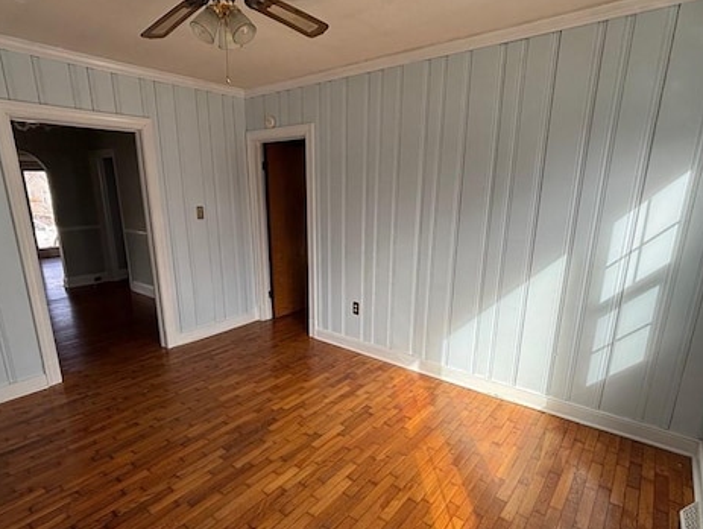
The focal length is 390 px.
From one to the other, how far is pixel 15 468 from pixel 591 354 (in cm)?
347

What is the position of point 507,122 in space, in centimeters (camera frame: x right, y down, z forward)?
(98, -89, 264)

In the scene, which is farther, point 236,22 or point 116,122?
point 116,122

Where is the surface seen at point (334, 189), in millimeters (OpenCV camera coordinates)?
(-167, -654, 3563)

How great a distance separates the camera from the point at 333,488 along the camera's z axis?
1.93 meters

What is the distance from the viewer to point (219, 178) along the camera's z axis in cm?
393

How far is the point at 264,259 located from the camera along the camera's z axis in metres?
4.38

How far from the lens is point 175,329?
3.70 m

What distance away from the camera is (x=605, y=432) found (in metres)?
2.50

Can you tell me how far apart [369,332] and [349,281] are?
498mm

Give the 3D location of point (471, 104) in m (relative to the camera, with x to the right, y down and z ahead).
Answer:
(0.78, -1.05, 2.76)

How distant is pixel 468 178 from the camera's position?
9.28 feet

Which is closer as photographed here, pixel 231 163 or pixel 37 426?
pixel 37 426

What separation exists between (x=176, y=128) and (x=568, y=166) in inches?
123

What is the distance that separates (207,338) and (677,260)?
3.76 metres

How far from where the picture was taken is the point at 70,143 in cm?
577

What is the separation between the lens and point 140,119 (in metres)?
3.27

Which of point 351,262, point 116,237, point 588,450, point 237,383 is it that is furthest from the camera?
point 116,237

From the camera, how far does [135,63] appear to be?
310 cm

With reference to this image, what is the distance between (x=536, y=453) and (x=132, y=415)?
2.59 metres

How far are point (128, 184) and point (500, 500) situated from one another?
5.77 meters

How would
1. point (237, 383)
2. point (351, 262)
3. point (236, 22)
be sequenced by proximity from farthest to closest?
1. point (351, 262)
2. point (237, 383)
3. point (236, 22)

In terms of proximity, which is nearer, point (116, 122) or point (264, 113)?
point (116, 122)
